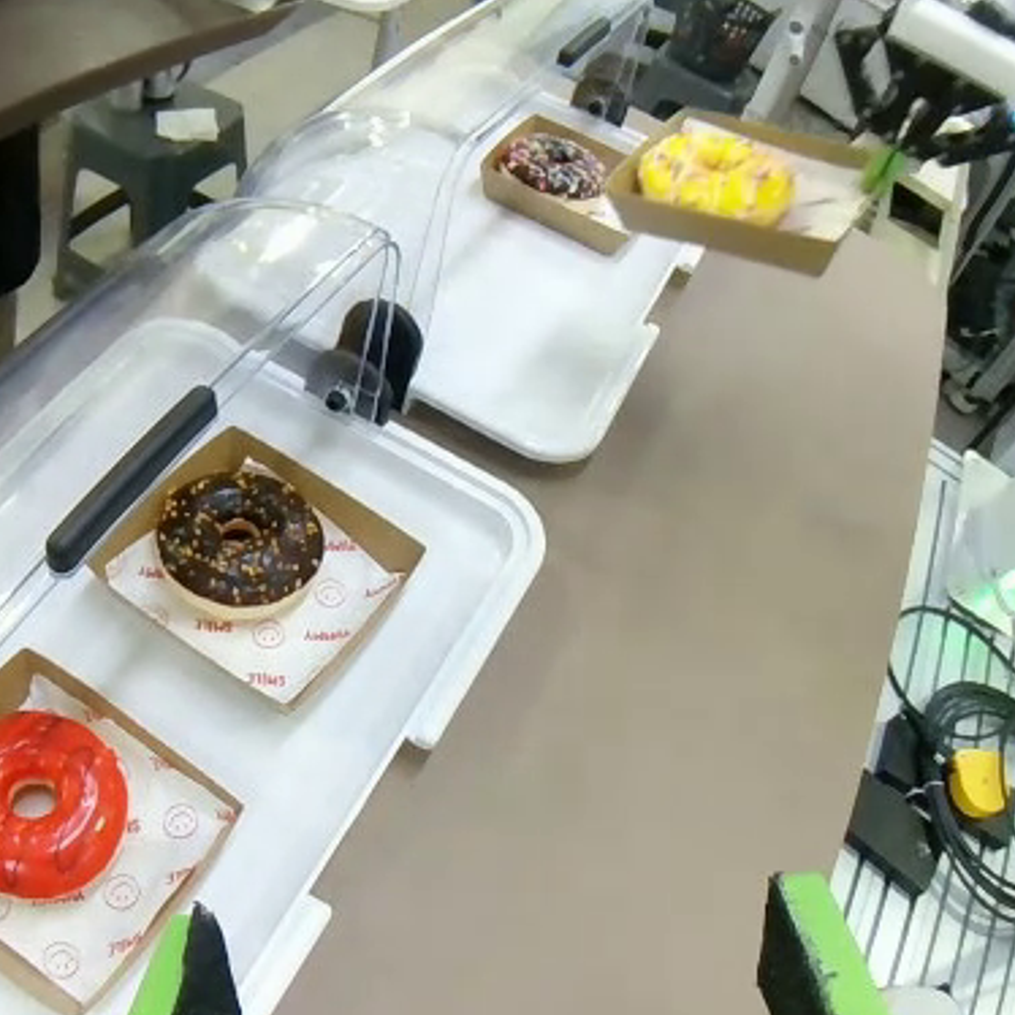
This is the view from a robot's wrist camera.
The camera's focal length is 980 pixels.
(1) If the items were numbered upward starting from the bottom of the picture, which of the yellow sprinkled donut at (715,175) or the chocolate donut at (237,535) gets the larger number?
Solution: the yellow sprinkled donut
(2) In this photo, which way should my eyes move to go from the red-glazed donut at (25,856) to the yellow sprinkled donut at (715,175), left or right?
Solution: right
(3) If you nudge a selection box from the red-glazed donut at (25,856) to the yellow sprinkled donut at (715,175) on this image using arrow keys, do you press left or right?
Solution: right
